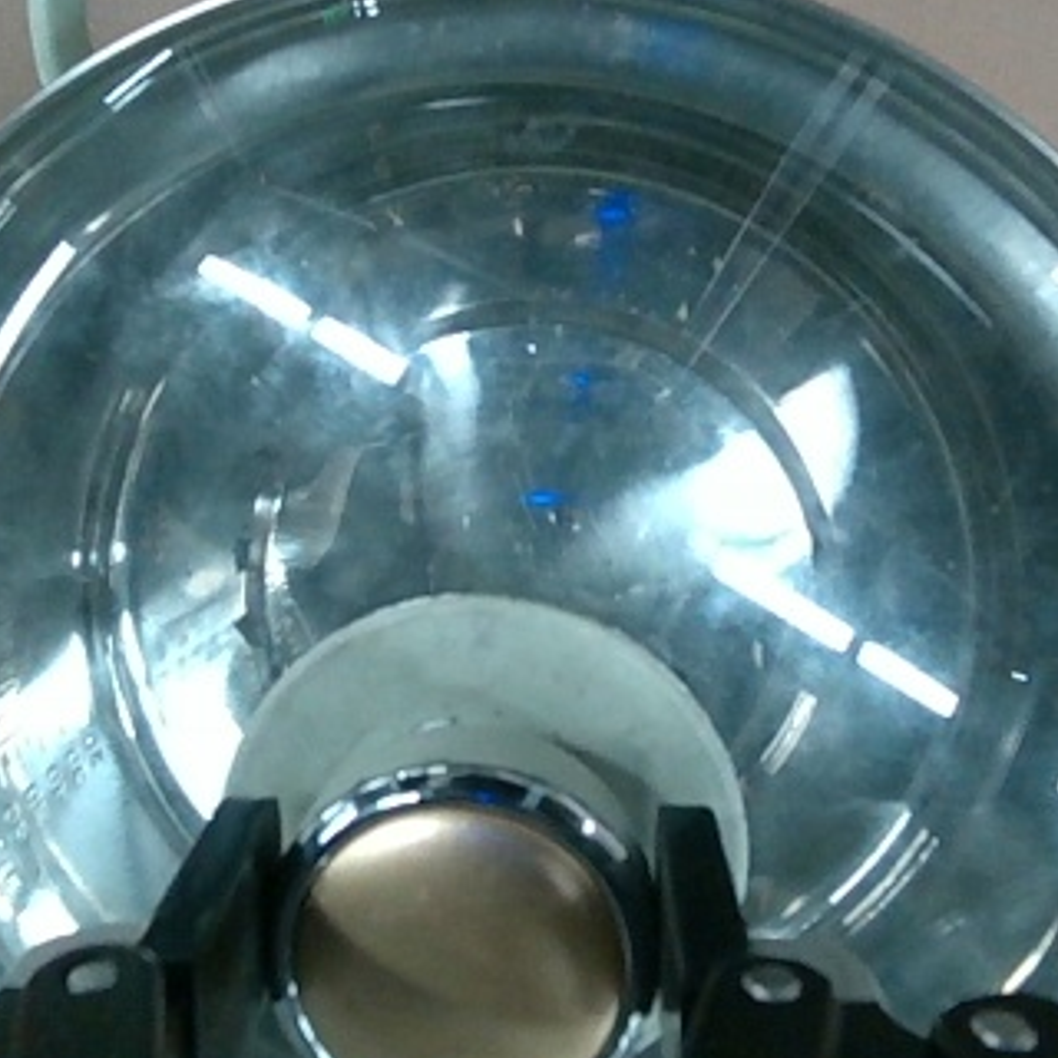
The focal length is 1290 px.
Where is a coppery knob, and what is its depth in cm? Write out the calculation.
Position in the image: (464, 950)
Endpoints: (300, 1007), (626, 920)
Span in the image = √((626 - 300)² + (1007 - 920)²) = 337 px
Actual span ≈ 3.8 cm
Distance = focal length · actual span / span in the image = 1290 · 3.8 / 337 = 14.5 cm
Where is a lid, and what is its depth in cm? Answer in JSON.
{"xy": [570, 388], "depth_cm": 29.3}
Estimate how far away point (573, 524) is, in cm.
29.8
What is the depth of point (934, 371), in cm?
23.7
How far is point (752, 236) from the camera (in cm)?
23.9
